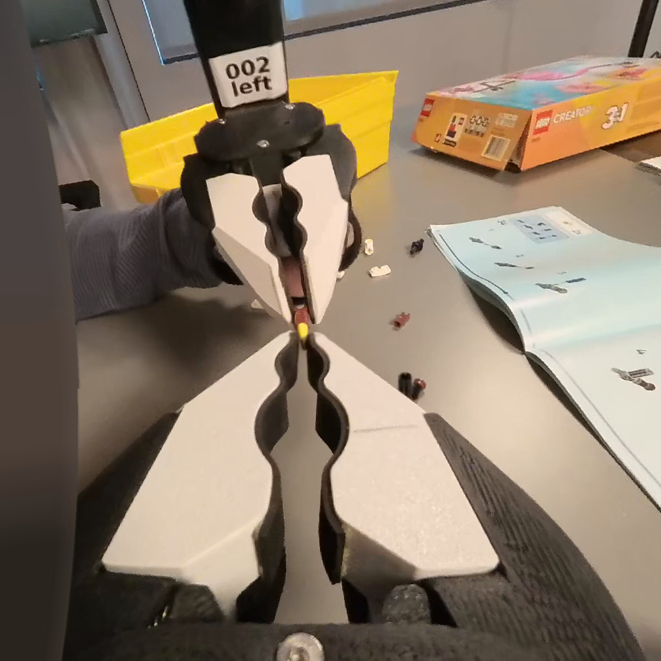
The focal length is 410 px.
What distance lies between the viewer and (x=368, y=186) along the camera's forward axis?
54.4 centimetres

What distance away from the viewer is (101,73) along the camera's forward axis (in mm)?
2398

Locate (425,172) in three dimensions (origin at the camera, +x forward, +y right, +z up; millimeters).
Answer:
(556, 116, 195)

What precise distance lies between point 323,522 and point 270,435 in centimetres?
9.5

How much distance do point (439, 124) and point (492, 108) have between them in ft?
0.279

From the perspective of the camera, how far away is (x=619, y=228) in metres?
0.374

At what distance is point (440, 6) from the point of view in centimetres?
271.7

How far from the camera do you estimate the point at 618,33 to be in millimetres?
2924

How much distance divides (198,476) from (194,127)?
0.593m

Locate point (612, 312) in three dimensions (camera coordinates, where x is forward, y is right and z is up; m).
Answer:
(0.268, 0.170, 0.009)

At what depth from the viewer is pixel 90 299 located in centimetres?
35.2

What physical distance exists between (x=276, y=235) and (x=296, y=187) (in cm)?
4.4

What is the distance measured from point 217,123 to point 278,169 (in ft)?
0.159

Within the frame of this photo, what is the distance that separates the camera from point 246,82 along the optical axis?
23.8 centimetres

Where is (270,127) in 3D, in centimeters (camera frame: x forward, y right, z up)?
(23.6, -3.5, 10.9)

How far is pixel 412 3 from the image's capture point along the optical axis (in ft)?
8.964

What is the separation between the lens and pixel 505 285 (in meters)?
0.296
